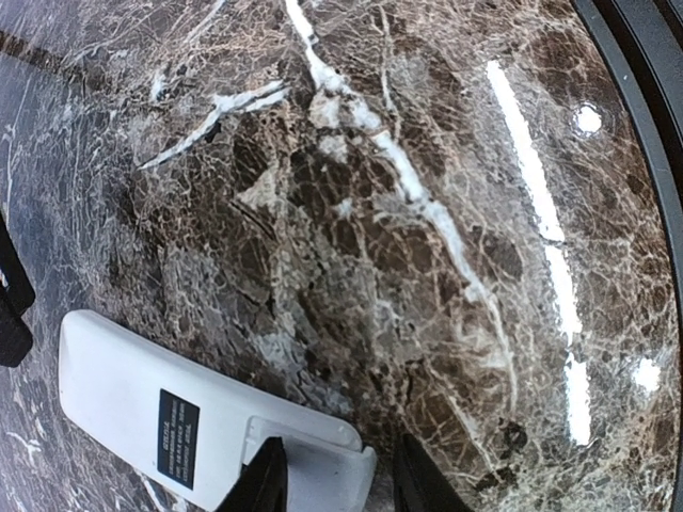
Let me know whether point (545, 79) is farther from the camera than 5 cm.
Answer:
Yes.
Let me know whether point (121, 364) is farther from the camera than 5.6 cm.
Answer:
Yes.
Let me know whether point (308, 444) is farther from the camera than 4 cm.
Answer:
Yes.
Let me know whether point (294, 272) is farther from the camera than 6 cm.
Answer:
Yes.
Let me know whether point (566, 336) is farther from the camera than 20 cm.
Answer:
No.
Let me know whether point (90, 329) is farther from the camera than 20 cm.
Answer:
No.
